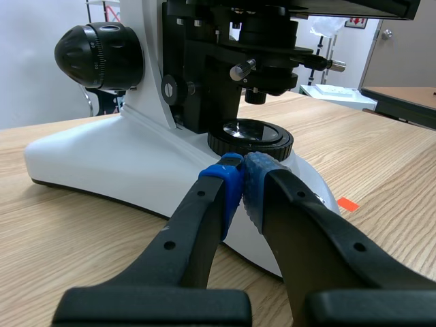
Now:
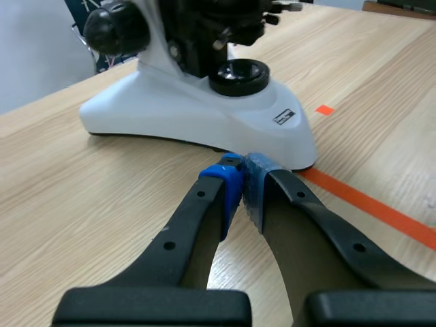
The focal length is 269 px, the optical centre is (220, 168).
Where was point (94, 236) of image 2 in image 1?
out of view
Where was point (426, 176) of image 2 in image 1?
out of view
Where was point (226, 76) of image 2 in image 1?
[234, 134]
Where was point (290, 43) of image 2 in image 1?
[299, 126]
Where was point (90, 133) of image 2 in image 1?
[34, 181]
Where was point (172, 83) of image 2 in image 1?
[158, 134]
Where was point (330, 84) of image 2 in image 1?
[348, 175]
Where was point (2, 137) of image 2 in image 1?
out of view
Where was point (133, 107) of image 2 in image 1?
[98, 155]
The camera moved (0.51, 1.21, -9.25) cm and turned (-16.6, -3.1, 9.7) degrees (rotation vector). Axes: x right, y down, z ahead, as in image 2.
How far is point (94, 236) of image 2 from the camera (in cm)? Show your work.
In image 1: out of view, so can't triangulate
Depth by eye: about 25.0 cm
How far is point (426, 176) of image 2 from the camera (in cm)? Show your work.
In image 1: out of view, so can't triangulate
Depth by eye: about 26.8 cm
